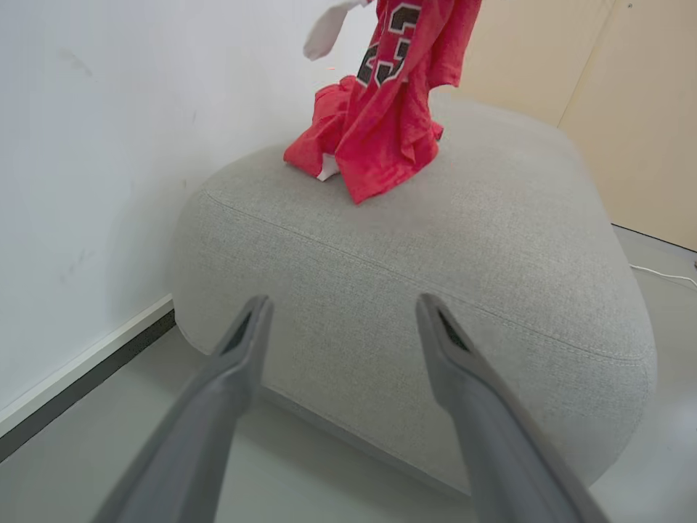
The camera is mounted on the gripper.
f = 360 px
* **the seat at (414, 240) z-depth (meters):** 0.363
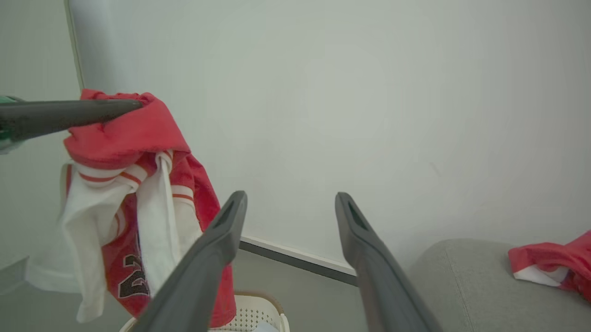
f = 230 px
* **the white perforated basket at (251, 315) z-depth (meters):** 0.523
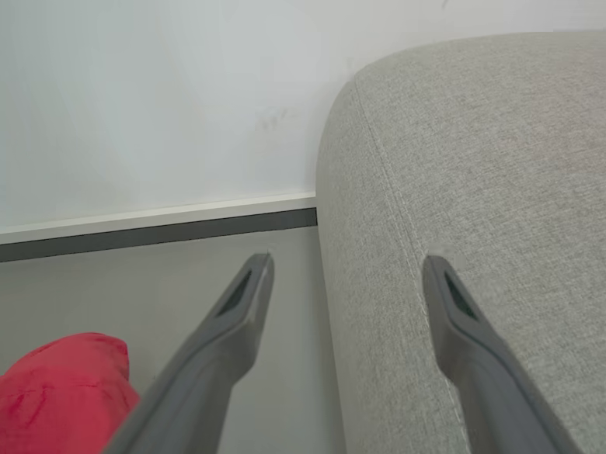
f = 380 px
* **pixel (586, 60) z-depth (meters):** 0.242
